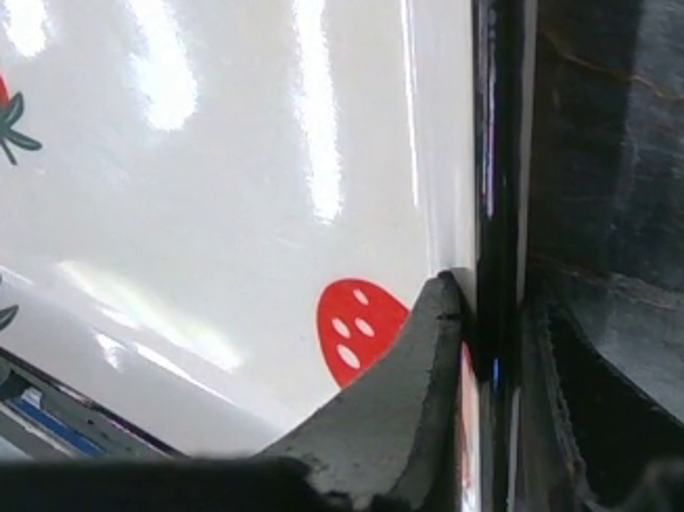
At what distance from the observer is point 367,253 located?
0.546 feet

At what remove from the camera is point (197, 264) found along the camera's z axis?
0.682ft

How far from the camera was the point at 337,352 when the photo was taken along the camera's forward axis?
196mm

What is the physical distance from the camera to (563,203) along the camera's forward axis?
0.13m

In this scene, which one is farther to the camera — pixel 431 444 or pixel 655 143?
pixel 655 143

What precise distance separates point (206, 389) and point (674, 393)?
0.13 m

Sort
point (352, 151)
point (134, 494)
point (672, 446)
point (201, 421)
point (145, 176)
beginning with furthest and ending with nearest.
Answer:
point (201, 421), point (145, 176), point (352, 151), point (672, 446), point (134, 494)

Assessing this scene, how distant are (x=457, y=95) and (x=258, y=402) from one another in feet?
0.41

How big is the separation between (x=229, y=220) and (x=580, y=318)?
7.6 cm

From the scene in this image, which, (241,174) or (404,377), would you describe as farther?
(241,174)

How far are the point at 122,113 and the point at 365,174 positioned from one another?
60 mm

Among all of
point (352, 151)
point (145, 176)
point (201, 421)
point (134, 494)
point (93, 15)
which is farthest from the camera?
point (201, 421)

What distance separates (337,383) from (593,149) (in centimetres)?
10.0

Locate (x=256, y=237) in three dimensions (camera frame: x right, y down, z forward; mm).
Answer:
(-16, -4, 186)

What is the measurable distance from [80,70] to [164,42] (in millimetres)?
31

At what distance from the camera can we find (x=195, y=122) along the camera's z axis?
0.17m

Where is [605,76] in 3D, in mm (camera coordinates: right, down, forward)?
(34, -23, 111)

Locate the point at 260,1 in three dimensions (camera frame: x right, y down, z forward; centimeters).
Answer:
(-1.2, -3.9, 13.9)

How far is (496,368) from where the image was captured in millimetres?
105

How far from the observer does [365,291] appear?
0.17 metres

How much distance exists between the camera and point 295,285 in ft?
0.62

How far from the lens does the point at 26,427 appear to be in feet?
1.27

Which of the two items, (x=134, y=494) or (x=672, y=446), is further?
(x=672, y=446)
